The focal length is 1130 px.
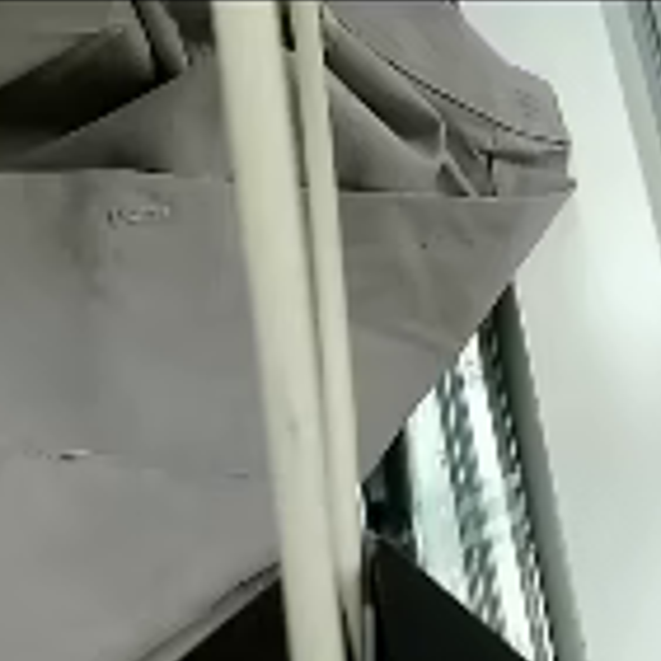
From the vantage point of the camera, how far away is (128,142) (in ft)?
1.056

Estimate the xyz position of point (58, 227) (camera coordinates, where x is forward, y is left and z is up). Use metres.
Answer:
(0.306, 0.073, 0.028)

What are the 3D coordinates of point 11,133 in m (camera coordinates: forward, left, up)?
(0.320, 0.089, 0.055)

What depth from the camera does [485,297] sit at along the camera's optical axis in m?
0.335

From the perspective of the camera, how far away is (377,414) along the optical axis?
1.030ft

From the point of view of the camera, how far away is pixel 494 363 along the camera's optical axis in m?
0.351

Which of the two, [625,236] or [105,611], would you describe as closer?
[105,611]

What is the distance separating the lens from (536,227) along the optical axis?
352mm

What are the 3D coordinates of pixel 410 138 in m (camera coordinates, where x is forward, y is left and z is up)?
(0.358, -0.025, 0.060)

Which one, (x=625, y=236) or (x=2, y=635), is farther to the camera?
(x=625, y=236)

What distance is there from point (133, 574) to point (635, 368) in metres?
0.175

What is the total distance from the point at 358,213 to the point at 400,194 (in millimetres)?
15

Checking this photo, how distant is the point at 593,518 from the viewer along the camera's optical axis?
33.3 cm

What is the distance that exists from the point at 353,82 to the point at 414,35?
0.035 meters

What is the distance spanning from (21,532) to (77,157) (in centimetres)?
10.8

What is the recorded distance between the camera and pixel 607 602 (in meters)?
0.324

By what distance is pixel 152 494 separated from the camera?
11.20 inches

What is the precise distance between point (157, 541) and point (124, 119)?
0.121 metres

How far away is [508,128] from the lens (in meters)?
0.373

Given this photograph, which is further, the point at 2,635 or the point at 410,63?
the point at 410,63

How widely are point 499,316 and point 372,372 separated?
61 millimetres
